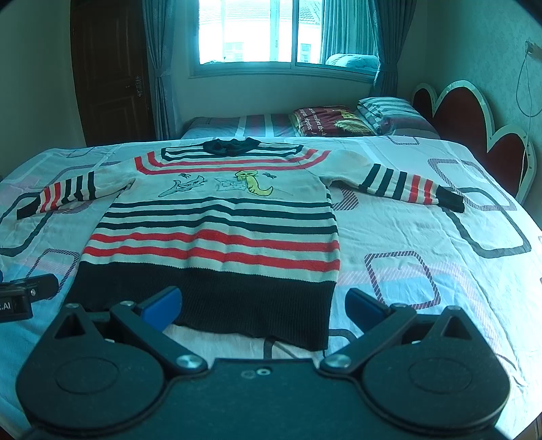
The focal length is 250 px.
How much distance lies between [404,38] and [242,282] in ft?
7.680

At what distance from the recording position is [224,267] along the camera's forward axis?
34.5cm

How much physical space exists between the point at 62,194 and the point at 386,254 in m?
0.737

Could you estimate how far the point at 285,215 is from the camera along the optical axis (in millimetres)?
439

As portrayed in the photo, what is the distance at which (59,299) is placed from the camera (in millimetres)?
282

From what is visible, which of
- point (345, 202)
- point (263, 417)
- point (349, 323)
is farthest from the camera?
point (345, 202)

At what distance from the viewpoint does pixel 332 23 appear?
2175mm

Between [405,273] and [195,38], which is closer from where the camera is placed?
[405,273]

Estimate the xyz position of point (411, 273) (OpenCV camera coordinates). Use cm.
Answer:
(22.3, 6.6, 34.1)

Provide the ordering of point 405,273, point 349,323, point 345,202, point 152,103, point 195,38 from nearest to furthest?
point 349,323
point 405,273
point 345,202
point 195,38
point 152,103

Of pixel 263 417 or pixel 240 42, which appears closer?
pixel 263 417

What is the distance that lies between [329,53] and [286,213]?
294.4cm

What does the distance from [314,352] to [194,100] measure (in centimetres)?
216.7

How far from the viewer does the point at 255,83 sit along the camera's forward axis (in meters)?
1.854

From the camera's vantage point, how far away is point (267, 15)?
1.569m

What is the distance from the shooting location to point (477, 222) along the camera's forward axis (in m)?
0.434

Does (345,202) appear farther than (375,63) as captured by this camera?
No

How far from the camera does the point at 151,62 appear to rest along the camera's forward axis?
5.070 ft

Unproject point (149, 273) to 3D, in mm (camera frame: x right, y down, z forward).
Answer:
(-168, 60, 330)

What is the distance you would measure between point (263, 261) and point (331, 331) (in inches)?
5.44

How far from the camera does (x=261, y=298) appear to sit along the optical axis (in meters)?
0.309

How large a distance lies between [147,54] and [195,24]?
464 mm

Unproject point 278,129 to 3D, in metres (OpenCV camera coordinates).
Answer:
(0.079, -0.728, 1.708)
